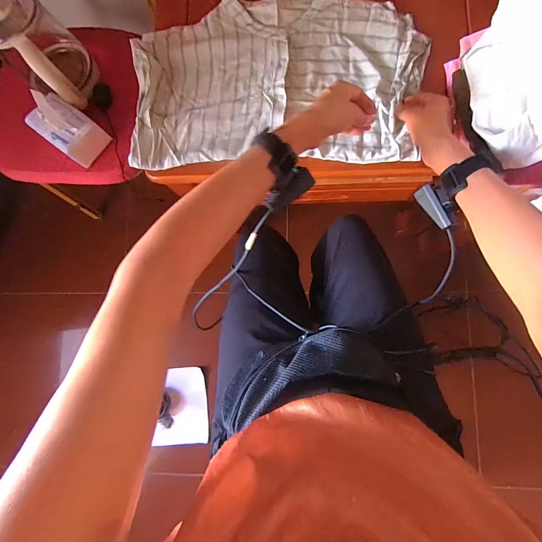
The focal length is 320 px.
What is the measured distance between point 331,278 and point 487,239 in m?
0.304

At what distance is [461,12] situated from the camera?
526 millimetres

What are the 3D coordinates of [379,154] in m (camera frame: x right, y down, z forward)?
(0.180, -0.191, 0.508)

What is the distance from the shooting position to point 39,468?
0.586ft

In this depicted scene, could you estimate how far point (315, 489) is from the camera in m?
0.245

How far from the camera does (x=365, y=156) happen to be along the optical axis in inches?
20.28

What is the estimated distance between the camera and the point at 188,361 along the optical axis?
101.9 cm

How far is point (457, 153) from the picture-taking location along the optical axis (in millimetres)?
392

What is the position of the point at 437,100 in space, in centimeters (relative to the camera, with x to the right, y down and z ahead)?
(24.1, -24.7, 43.9)

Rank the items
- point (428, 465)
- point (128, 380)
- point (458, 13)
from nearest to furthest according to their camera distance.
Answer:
point (128, 380) → point (428, 465) → point (458, 13)

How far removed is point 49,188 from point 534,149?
1242 millimetres

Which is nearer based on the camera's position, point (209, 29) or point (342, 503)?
point (342, 503)

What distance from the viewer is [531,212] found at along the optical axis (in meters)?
0.312

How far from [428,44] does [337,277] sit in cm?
43.8

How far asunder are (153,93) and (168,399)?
887 mm

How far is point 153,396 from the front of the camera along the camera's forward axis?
229 millimetres

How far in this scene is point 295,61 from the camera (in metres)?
0.552

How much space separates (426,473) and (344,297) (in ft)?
1.188

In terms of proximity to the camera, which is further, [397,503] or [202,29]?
[202,29]

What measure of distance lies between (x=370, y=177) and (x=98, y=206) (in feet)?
3.439

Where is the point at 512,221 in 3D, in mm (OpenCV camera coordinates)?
(257, -53, 324)

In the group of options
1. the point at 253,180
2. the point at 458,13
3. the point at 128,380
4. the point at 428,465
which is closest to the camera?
the point at 128,380

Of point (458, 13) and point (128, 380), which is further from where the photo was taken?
point (458, 13)
